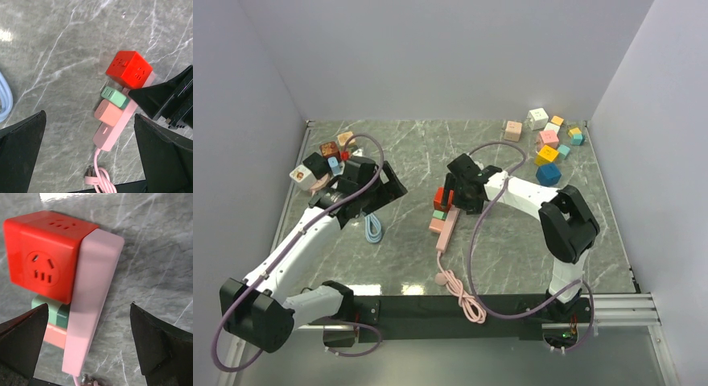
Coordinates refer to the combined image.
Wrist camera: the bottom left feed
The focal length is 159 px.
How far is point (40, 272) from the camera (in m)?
0.126
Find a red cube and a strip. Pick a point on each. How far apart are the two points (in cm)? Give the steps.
Red cube: pixel (42, 269), depth ≈ 12.4 cm
Strip: pixel (90, 301), depth ≈ 13.9 cm
Offset in the image plane ≈ 4.6 cm
Depth offset = 13.9 − 12.4 = 1.5 cm
Straight-line distance = √(offset in the image plane² + depth offset²) = √(4.6² + 1.5²) = 4.8 cm
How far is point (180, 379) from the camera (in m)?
0.066
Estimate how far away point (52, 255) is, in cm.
11.5
